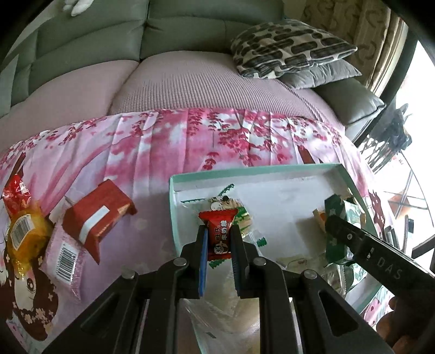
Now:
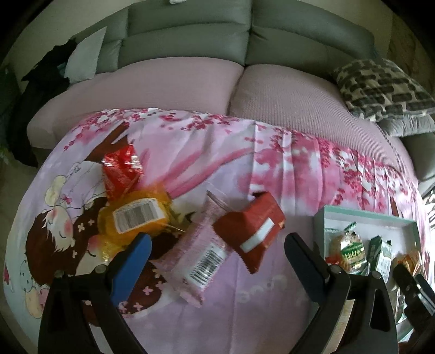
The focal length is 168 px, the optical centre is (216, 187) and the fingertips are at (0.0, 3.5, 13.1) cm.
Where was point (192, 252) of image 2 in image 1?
[53, 252]
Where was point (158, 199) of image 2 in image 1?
[32, 213]
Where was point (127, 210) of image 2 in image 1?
[15, 230]
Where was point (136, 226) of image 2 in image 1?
[21, 241]
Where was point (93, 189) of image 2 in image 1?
[7, 222]
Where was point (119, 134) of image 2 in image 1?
[19, 166]
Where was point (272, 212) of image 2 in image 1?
[109, 199]
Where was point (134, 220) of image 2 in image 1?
[19, 236]
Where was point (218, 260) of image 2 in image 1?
[72, 255]
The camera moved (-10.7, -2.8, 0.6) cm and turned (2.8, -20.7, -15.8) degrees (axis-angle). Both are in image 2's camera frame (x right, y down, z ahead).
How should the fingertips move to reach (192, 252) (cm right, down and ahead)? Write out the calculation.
Same point in image 1: (53, 252)
Lens distortion: too large to triangulate
Depth ~ 13.6 cm
Right of the camera ~ -2.1 cm
Down from the camera ~ 5.6 cm
From the fingertips = (right, down, depth) - fingertips = (-2.1, 5.6, 13.6) - (0.0, 3.5, 13.1) = (-2.1, 2.1, 0.5) cm
Is that point where the fingertips would close? no
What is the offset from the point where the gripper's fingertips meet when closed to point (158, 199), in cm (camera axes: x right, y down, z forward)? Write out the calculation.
Same point in image 1: (32, 213)
Lens distortion: too large to triangulate
Depth ~ 16.0 cm
Right of the camera ~ -5.8 cm
Down from the camera ~ 1.2 cm
From the fingertips = (right, down, depth) - fingertips = (-5.8, 1.2, 16.0) - (0.0, 3.5, 13.1) = (-5.8, -2.3, 2.9) cm
Is that point where the fingertips would close? no
